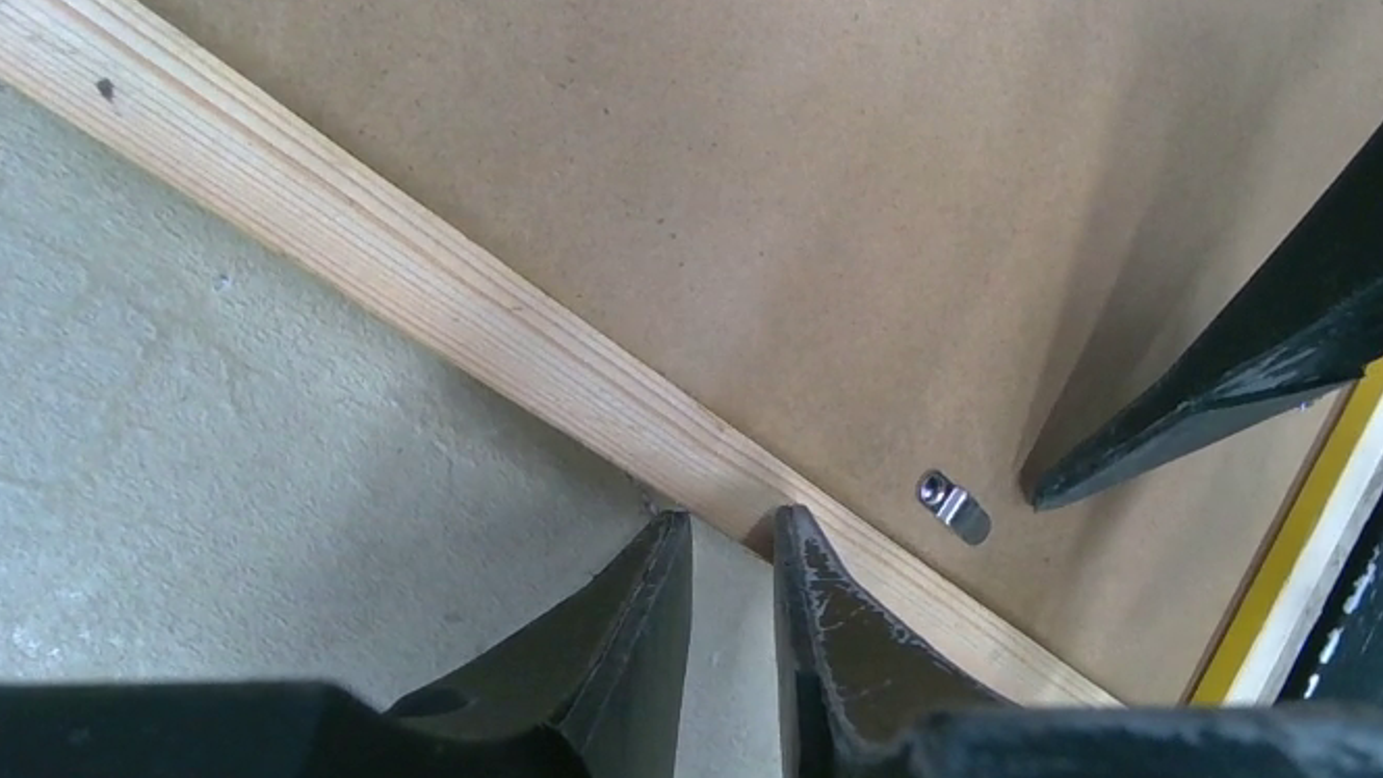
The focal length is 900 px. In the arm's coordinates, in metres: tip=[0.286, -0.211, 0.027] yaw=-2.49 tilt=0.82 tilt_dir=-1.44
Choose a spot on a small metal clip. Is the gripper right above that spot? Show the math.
Small metal clip: pixel (941, 494)
Spot straight below the gripper: (732, 527)
Offset right in the picture ≈ 0.050 m
Offset up in the picture ≈ -0.003 m
Picture right, in the arm's axes = (cos(yaw), sin(yaw)) = (cos(-2.49), sin(-2.49)) = (-0.795, -0.606)
Picture up, in the arm's axes = (-sin(yaw), cos(yaw)) = (0.606, -0.795)
Move = offset right × picture right + offset up × picture up = 0.050 × (-0.795, -0.606) + (-0.003) × (0.606, -0.795) = (-0.042, -0.028) m
Goal = tip + move = (0.286, -0.211) + (-0.042, -0.028) = (0.244, -0.239) m
Length of the move = √((-0.042)² + (-0.028)²) = 0.050 m
Lined up (within 0.02 m)? 0.050 ≥ 0.02, so no
